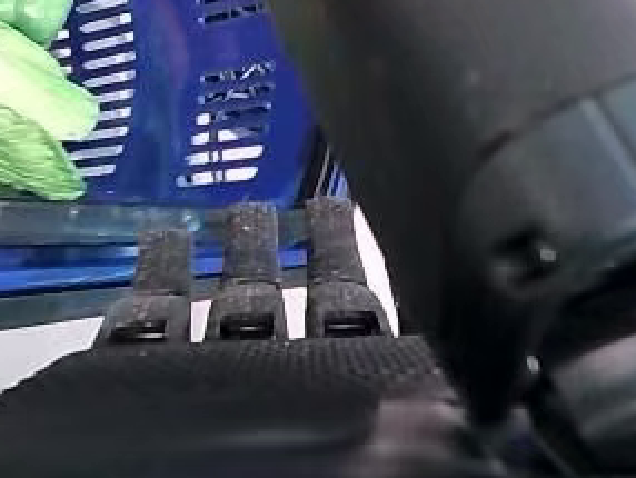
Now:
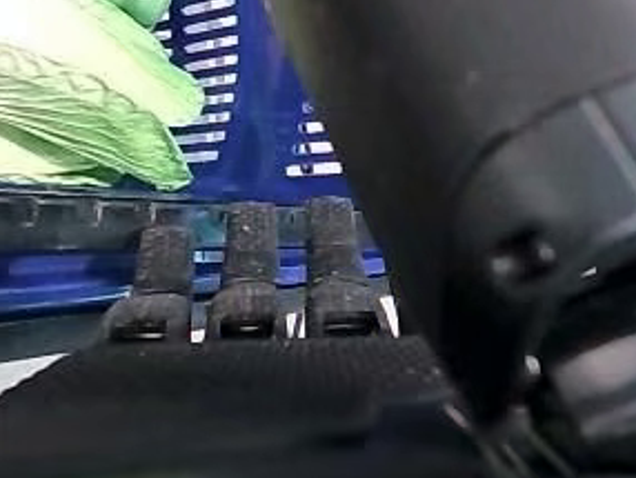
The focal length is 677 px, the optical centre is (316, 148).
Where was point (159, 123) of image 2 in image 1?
[46, 134]
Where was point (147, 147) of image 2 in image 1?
[35, 158]
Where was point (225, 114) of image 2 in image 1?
[122, 128]
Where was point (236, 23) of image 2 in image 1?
[133, 39]
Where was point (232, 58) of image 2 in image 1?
[129, 74]
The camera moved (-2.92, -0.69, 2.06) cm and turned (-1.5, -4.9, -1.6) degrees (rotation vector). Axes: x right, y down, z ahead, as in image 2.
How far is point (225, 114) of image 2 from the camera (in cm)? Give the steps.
Match in image 1: (122, 128)
Lens distortion: small
With the camera's turn undone = (122, 128) rotated by (1.5, 4.9, 1.6) degrees = (184, 106)
Parallax in x = 184 - 225 = -41 px
Pixels from centre = 184 - 316 = -132 px
Depth = (focal length * move right - pixels from centre * move ahead) / parallax = (677 * (-2.92) - (-132) * 2.06) / (-41) = (-1976.84 - (-271.92)) / (-41) = -1704.92 / (-41) = 41.6 cm
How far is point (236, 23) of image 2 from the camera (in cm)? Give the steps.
Match in image 1: (133, 39)
Lens distortion: small
With the camera's turn undone = (133, 39) rotated by (1.5, 4.9, 1.6) degrees = (196, 19)
Parallax in x = 196 - 236 = -40 px
Pixels from centre = 196 - 316 = -120 px
Depth = (focal length * move right - pixels from centre * move ahead) / parallax = (677 * (-2.92) - (-120) * 2.06) / (-40) = (-1976.84 - (-247.2)) / (-40) = -1729.64 / (-40) = 43.2 cm
